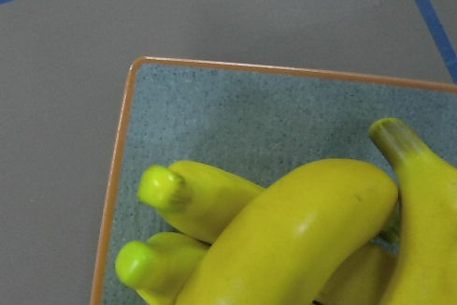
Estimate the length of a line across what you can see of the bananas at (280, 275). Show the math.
Actual span ≈ 3.6 cm
Edge pixels: (225, 230), (313, 301)
Span in pixels = √((313 - 225)² + (301 - 230)²) = 113 px
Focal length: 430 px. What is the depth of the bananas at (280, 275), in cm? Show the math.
Depth = focal length · actual span / span in pixels = 430 · 3.6 / 113 = 13.7 cm
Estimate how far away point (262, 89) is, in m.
0.218
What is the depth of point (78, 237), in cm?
25.3
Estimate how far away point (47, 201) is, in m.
0.255
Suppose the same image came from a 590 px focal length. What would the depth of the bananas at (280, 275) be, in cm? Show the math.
Depth = focal length · actual span / span in pixels = 590 · 3.6 / 113 = 18.8 cm
